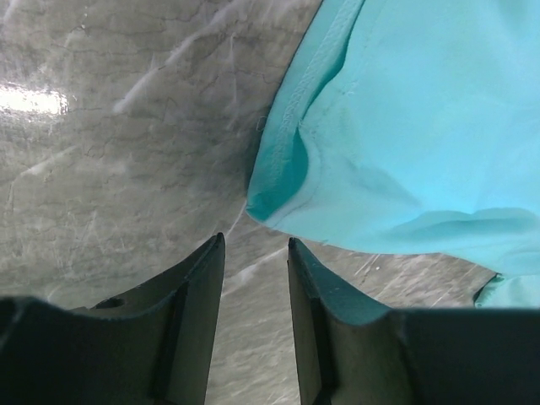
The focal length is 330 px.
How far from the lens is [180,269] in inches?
4.02

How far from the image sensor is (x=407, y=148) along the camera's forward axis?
0.204m

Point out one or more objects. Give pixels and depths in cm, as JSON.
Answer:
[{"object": "mint-teal t-shirt", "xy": [270, 198], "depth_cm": 18.3}]

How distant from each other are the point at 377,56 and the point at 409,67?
0.077 feet

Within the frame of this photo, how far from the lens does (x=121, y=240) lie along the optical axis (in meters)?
0.170

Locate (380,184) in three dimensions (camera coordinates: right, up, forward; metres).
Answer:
(0.071, 0.013, 0.210)

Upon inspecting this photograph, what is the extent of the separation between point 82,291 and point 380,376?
18.6 centimetres

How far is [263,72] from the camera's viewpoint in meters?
0.146

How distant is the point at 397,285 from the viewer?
0.309 meters

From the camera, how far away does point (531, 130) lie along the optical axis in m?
0.242

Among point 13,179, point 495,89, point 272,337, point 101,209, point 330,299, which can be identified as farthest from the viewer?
point 272,337

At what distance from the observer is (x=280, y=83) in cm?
15.2

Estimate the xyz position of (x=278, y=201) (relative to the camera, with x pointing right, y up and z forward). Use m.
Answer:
(0.005, 0.002, 0.183)

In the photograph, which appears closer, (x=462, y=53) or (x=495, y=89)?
(x=462, y=53)

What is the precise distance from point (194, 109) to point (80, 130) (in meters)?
0.047

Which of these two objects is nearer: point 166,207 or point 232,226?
point 166,207

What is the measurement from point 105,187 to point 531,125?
285 mm

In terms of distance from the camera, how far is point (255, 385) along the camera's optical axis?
324mm
